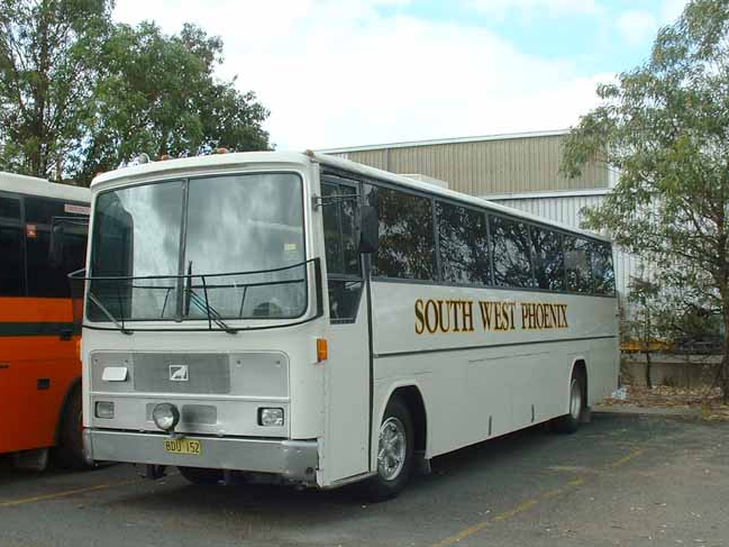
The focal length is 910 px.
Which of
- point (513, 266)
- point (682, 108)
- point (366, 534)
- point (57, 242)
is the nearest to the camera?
point (366, 534)

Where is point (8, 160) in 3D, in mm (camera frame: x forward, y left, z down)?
(17213, 6682, -2129)

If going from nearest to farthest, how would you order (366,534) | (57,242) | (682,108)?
1. (366,534)
2. (57,242)
3. (682,108)

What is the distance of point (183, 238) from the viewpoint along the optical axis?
7.67 metres

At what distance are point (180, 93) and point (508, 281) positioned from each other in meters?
10.1

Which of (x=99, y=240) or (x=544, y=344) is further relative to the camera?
(x=544, y=344)

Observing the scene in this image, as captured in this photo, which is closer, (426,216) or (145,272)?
(145,272)

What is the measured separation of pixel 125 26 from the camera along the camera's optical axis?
1775 centimetres

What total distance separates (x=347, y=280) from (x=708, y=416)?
9.84 m

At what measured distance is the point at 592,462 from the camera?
10919 millimetres

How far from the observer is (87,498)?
28.6 ft

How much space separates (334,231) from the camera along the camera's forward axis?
765 centimetres

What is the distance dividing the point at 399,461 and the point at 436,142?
20076 millimetres

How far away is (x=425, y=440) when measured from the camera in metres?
8.86

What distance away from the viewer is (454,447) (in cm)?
945

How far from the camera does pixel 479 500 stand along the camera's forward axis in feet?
28.4

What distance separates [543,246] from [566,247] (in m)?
1.13

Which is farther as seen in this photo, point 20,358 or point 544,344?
point 544,344

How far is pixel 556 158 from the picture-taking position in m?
25.6

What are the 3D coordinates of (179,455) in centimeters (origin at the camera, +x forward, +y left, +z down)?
(747, 151, 149)

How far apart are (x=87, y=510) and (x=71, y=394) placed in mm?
2032

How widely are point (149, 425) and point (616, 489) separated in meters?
4.67

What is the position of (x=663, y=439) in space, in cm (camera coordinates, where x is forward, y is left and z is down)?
(1281, -421, 234)
